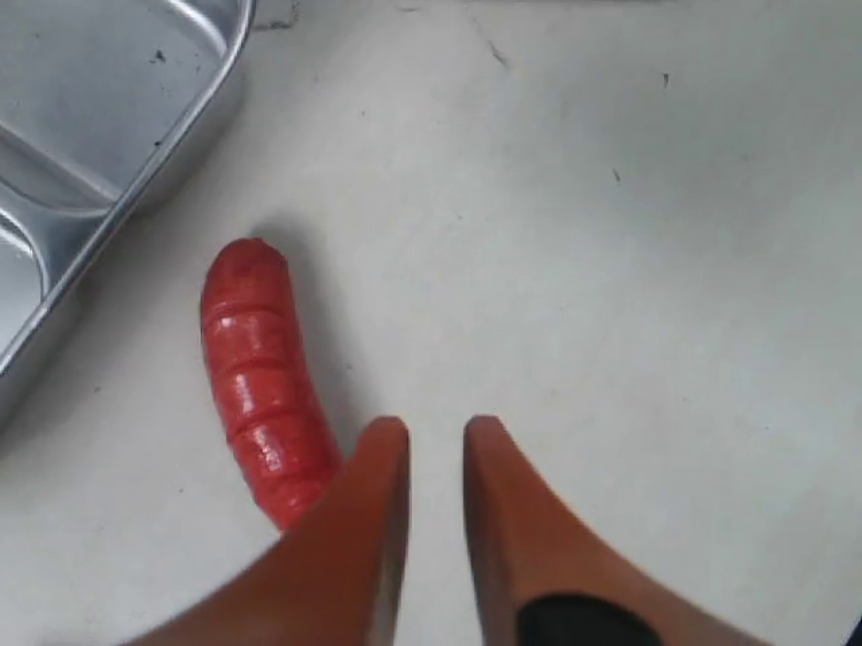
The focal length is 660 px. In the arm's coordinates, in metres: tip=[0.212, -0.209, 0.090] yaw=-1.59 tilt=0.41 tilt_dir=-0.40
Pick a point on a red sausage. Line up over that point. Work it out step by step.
Red sausage: at (256, 364)
Going straight down, the gripper lands at: (387, 397)
Gap right in the picture ≈ -0.038 m
Gap up in the picture ≈ 0.013 m
Picture right, in the arm's axes = (cos(yaw), sin(yaw)) = (cos(-1.59), sin(-1.59)) = (-0.019, -1.000)
Picture up, in the arm's axes = (-sin(yaw), cos(yaw)) = (1.000, -0.019)
Move = gap right * picture right + gap up * picture up = -0.038 * (-0.019, -1.000) + 0.013 * (1.000, -0.019) = (0.014, 0.038) m
New position = tip + move = (0.212, -0.209) + (0.014, 0.038) = (0.226, -0.171) m
Distance to move = sqrt(0.014^2 + 0.038^2) = 0.040 m
Lined up to begin with (within 0.02 m)? 0.040 >= 0.02, so no
